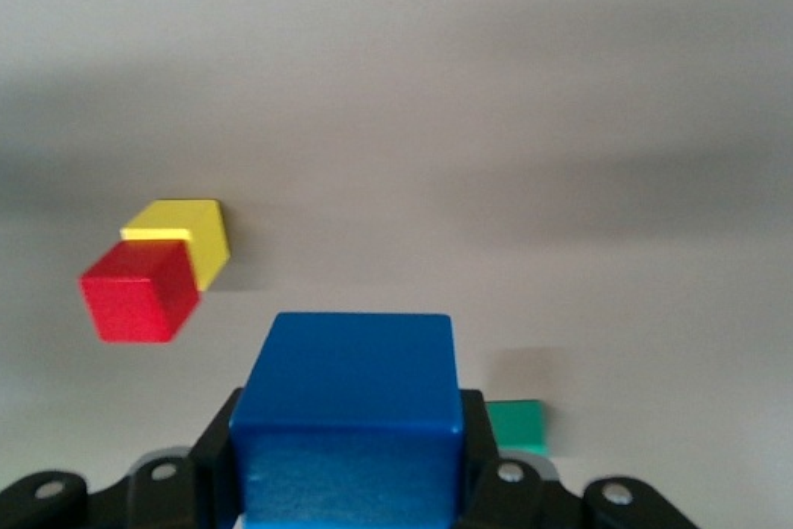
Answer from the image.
Can you tell how far the green cube at pixel <514, 419> is from the camera, in centimetres?
46.3
Checking: how far is the blue block at pixel <346, 422> from my camera right now, in centimetres?
12.6
Compute the norm of the vector from the green cube at pixel <514, 419> to the blue block at pixel <346, 422>. Use centimetres.
37.3
Can you tell whether the red block at pixel <141, 293> is broader than 3 centimetres? Reply YES or NO.
YES
